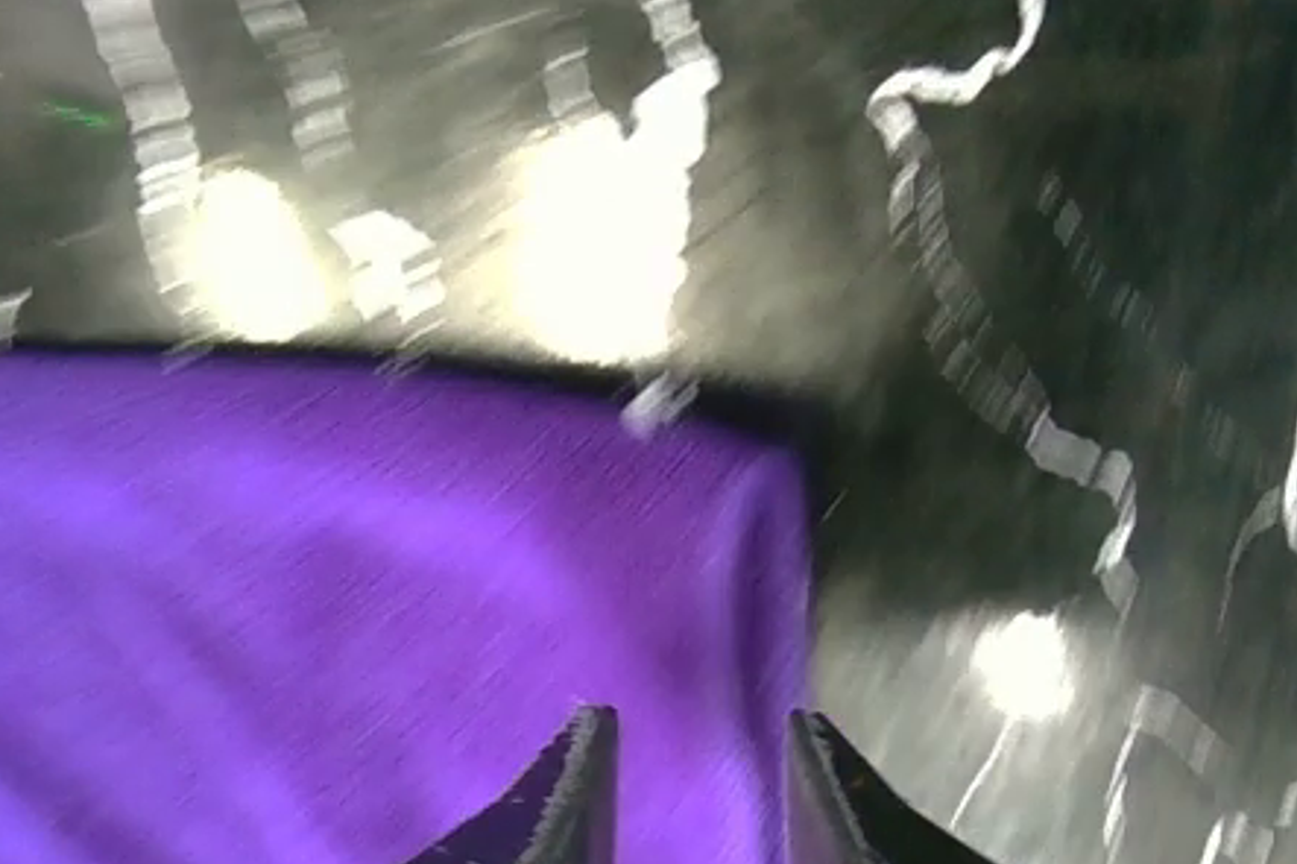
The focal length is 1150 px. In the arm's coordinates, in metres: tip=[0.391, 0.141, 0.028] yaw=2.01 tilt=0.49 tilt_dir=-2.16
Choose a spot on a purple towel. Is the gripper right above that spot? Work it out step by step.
Purple towel: pixel (136, 645)
Where the gripper would land: (725, 681)
Offset right in the image ~ -0.108 m
Offset up in the image ~ -0.012 m, after correcting for the viewing angle (in raw pixels, the point is above the landing spot)
Image right, in the arm's axes = (cos(yaw), sin(yaw)) = (cos(2.01), sin(2.01)) = (-0.425, 0.905)
Image up, in the arm's axes = (-sin(yaw), cos(yaw)) = (-0.905, -0.425)
Move = offset right * image right + offset up * image up = -0.108 * (-0.425, 0.905) + (-0.012) * (-0.905, -0.425) = (0.057, -0.093) m
New position = tip + move = (0.391, 0.141) + (0.057, -0.093) = (0.448, 0.048) m
Length of the move = sqrt(0.057**2 + (-0.093)**2) = 0.109 m
Lined up (within 0.02 m)? 0.109 >= 0.02, so no
